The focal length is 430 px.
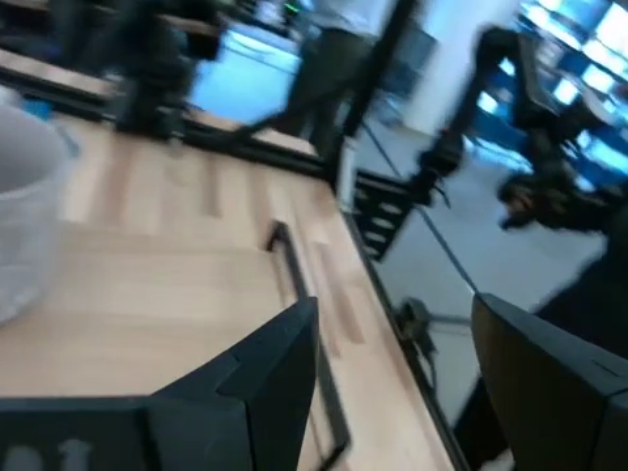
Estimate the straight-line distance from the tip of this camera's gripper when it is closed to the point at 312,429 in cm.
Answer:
17.5

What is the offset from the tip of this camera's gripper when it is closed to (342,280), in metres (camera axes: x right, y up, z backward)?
(0.025, -0.051, -0.558)

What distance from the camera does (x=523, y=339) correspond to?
0.075m

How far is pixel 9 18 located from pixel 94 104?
419mm

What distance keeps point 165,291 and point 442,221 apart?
3558 millimetres

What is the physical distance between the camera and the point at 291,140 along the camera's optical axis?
100.4 cm

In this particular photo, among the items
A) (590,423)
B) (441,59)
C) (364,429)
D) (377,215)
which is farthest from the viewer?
(441,59)

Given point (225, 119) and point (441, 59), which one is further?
point (441, 59)

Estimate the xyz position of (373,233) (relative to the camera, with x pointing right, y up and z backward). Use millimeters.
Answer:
(149, 5, -1046)

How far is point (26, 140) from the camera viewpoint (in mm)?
251

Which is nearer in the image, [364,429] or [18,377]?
[18,377]

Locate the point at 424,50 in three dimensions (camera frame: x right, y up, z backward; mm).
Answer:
(1276, 2133, -4786)

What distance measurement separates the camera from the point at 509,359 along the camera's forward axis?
0.081 metres

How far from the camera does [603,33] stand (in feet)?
15.082

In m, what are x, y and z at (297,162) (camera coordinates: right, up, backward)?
(-0.033, 0.156, -0.921)

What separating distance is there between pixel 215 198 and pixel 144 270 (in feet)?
1.308

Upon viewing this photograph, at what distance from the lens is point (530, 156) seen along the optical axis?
0.608m

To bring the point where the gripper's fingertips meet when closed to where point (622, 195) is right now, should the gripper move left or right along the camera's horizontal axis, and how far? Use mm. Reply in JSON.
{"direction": "right", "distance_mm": 450}

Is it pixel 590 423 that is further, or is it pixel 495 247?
pixel 495 247

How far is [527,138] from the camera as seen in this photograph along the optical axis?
621 millimetres

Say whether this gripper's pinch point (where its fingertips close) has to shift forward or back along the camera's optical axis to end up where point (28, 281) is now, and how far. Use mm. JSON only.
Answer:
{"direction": "forward", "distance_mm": 132}

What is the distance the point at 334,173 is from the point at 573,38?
5.147 metres

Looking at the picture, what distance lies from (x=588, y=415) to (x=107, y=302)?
293 millimetres

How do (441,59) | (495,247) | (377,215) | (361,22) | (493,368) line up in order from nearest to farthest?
(493,368) < (377,215) < (361,22) < (495,247) < (441,59)

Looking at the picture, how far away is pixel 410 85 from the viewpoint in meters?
4.960

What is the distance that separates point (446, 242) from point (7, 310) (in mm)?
3337

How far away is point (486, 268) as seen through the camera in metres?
3.236
